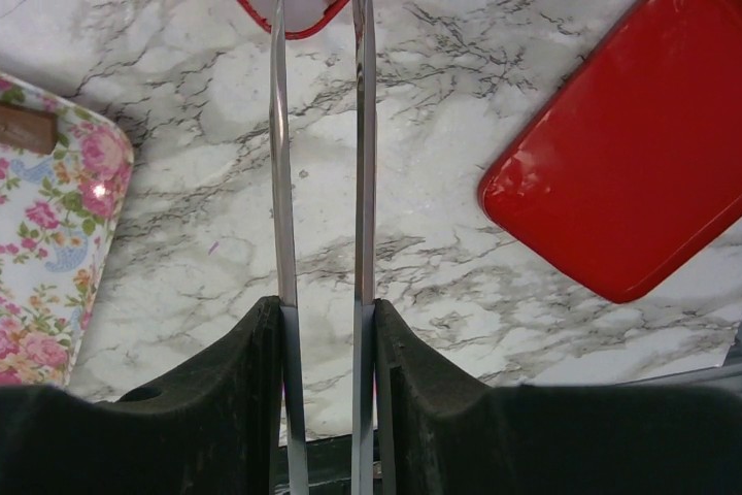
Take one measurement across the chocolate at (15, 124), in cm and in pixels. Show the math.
Physical size ≈ 2.1 cm
Endpoints: (11, 144), (20, 107)
Size in the image = √((20 - 11)² + (144 - 107)²) = 38 px
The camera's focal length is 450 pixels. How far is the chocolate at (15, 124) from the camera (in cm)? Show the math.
Distance from the camera = focal length × physical size / size in the image = 450 × 2.1 / 38 = 24.9 cm
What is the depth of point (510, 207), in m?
0.318
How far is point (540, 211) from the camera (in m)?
0.322
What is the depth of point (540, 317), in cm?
38.4
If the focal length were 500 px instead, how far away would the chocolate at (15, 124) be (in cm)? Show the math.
Distance from the camera = focal length × physical size / size in the image = 500 × 2.1 / 38 = 27.6 cm
